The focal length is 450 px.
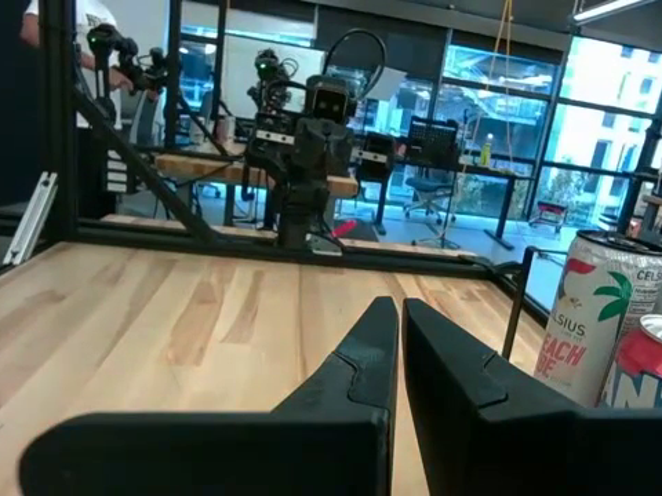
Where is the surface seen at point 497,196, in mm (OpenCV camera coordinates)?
(1611, -502, 4198)

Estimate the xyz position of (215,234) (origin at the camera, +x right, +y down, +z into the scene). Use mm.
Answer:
(-183, -22, 737)

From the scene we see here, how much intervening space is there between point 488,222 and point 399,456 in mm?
4204

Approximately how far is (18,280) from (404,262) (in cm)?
52.4

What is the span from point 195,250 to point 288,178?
181mm

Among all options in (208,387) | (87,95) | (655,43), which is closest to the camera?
(208,387)

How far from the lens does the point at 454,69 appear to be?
152.78 inches

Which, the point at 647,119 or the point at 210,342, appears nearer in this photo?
the point at 210,342

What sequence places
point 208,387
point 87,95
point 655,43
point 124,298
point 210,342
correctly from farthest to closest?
point 655,43 > point 87,95 > point 124,298 > point 210,342 > point 208,387

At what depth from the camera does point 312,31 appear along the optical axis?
3687 mm

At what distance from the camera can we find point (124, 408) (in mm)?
346

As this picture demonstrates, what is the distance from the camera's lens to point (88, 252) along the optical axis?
63.5 centimetres

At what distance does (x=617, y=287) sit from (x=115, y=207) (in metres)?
0.798

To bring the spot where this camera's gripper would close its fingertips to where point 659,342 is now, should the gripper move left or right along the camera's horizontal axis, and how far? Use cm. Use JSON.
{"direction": "right", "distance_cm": 14.6}

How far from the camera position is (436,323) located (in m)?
0.087

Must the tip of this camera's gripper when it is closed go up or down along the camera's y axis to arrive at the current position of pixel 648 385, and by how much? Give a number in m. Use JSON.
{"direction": "down", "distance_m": 0.051}

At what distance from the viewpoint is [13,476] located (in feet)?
0.930

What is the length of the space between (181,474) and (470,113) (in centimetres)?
434.7

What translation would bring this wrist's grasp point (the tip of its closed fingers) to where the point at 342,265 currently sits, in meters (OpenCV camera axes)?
(0.002, 0.010, 0.618)

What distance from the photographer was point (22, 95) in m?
3.084

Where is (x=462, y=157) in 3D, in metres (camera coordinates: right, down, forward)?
(1.238, -0.847, 4.087)

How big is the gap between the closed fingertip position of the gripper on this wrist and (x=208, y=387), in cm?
31.6

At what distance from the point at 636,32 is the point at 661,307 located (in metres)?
4.761

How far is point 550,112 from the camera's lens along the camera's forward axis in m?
3.986

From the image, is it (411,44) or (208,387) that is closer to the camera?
(208,387)

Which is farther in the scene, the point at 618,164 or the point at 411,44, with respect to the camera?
the point at 618,164

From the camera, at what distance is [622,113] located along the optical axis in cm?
397.2
